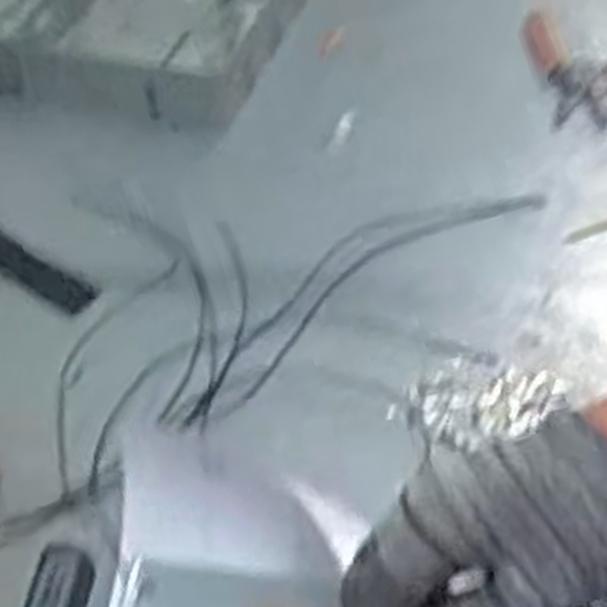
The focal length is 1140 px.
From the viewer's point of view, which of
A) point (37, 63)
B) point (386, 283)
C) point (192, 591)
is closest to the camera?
point (192, 591)

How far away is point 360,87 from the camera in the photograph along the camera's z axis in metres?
1.133

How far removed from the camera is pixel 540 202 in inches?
34.77

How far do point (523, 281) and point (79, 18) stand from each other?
0.564 m

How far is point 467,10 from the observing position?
3.959 feet

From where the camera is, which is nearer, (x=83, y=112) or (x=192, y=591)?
(x=192, y=591)

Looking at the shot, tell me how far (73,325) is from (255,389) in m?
0.151

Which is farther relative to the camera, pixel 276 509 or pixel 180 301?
pixel 180 301

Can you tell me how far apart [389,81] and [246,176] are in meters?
0.174

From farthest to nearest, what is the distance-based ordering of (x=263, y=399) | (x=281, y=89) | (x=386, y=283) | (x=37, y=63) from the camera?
(x=281, y=89), (x=37, y=63), (x=386, y=283), (x=263, y=399)

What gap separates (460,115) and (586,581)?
32.95 inches

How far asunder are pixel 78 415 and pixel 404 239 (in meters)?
0.273

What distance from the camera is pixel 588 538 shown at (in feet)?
1.256

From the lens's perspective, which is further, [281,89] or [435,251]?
[281,89]

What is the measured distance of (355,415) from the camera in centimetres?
72.7

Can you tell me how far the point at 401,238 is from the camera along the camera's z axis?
2.808 ft

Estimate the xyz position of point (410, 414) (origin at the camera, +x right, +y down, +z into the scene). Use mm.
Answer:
(69, 72, 735)

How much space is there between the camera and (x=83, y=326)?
0.804m

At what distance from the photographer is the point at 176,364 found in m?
0.785

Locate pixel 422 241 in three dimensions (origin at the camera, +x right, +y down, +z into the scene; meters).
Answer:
(0.087, -0.045, 0.855)

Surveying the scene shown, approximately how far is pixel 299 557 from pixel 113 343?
0.230 m

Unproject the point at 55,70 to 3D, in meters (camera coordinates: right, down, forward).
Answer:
(-0.218, -0.204, 1.002)

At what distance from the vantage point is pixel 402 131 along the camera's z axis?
1.129 metres
